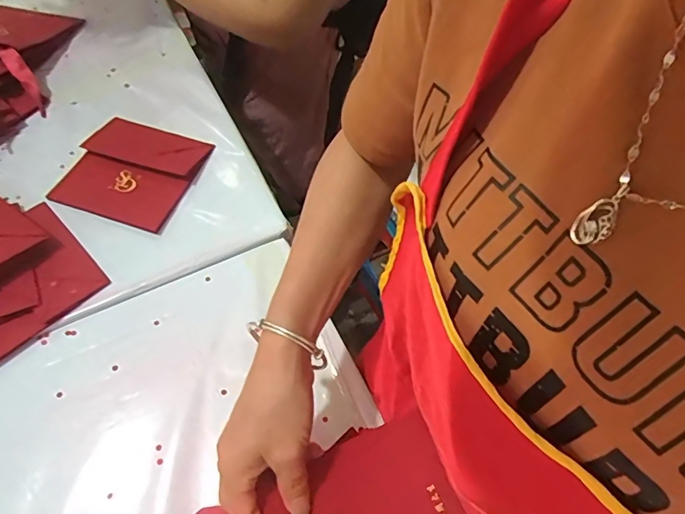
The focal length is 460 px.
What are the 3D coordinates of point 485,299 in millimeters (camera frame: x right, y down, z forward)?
(54, 16, 173)

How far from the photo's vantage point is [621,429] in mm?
139

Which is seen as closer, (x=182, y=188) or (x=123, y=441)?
(x=123, y=441)

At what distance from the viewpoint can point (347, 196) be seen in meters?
0.34

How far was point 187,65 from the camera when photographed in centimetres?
65.6

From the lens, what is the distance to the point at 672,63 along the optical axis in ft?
0.42

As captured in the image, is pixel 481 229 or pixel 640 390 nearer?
pixel 640 390

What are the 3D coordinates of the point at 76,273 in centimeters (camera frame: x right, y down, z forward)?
(-27.0, 1.7, 46.9)

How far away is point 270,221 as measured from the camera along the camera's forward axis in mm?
525

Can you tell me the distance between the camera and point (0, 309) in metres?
0.44

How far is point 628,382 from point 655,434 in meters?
0.01

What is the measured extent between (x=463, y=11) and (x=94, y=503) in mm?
441

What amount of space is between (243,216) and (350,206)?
223 mm

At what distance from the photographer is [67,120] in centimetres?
60.1

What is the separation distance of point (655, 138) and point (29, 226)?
53.6 centimetres

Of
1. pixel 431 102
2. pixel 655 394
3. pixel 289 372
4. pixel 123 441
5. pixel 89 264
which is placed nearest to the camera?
pixel 655 394

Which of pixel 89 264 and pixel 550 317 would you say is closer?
pixel 550 317

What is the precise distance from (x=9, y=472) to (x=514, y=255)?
1.493 feet

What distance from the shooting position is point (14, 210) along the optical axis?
19.22 inches

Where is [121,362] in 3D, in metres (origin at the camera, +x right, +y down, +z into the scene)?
(-0.212, 0.100, 0.441)

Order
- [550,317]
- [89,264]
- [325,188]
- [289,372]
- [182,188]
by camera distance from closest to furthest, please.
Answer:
[550,317]
[289,372]
[325,188]
[89,264]
[182,188]

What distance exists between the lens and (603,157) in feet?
0.47

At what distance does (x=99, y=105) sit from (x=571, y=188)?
2.097ft
